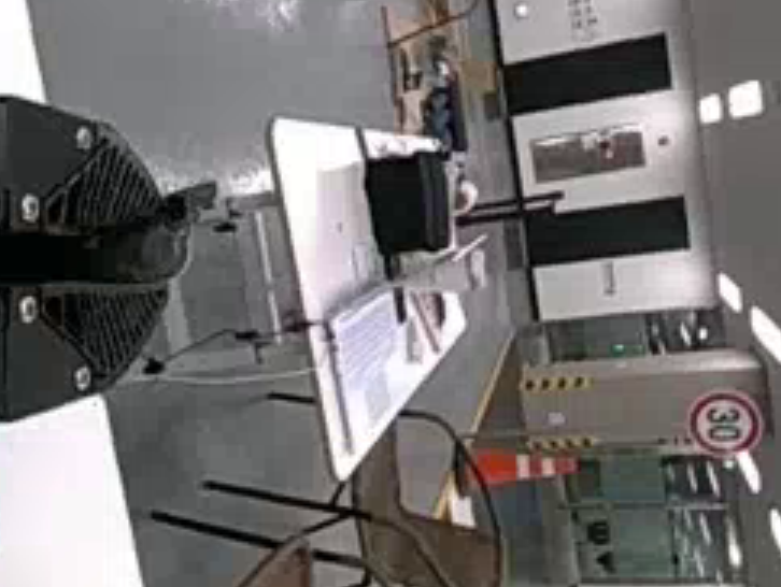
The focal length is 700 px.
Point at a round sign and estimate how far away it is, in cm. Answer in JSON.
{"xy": [727, 414], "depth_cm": 449.1}
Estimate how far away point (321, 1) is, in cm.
344.4
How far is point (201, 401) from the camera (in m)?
2.009
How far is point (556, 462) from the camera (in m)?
4.787
